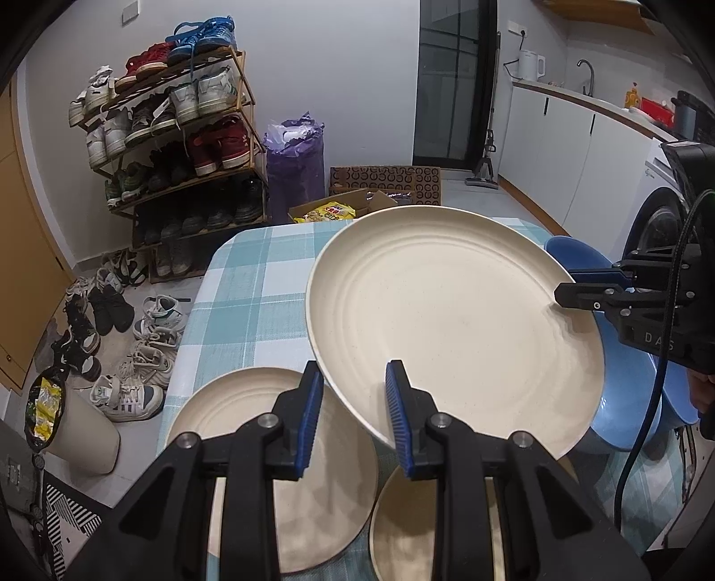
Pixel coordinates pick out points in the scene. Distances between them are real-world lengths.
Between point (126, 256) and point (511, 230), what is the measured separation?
1471 mm

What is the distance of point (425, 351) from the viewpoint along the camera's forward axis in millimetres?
151

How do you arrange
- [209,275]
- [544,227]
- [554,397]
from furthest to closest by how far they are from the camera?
[544,227] > [209,275] > [554,397]

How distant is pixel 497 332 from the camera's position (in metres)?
0.16

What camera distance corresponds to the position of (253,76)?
0.73 metres

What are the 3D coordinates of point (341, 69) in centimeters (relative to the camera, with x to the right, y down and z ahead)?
(-5.4, -86.5, 78.1)

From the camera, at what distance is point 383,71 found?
0.80 meters

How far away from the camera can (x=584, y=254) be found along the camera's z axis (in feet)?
1.06

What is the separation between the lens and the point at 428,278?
0.609 ft

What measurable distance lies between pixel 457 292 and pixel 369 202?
2.868 ft

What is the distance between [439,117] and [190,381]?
77.55 inches

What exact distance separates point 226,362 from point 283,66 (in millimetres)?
1049

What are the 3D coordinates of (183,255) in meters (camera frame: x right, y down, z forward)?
(-0.763, -0.182, 1.039)

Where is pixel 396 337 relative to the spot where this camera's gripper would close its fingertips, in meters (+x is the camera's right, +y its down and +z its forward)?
(0.024, -0.011, 0.024)

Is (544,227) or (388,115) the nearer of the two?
(388,115)

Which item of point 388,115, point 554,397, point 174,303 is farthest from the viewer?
point 388,115

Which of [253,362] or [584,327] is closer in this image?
[584,327]

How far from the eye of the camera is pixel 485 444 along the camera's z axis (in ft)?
0.23

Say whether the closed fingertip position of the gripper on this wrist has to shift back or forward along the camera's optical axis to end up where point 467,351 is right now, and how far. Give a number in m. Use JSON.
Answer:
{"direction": "forward", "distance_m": 0.023}

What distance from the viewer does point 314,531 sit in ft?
0.54

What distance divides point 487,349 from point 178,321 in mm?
915

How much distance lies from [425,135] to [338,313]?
1.91m

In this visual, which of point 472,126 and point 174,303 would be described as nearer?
point 174,303

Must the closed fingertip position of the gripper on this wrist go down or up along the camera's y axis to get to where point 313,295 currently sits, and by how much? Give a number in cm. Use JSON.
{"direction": "up", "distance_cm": 3.5}

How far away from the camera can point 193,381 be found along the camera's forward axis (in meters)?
0.27

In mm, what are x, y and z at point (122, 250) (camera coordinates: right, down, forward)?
(-1177, -232, 999)

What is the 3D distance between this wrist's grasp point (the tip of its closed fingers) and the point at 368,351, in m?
0.02
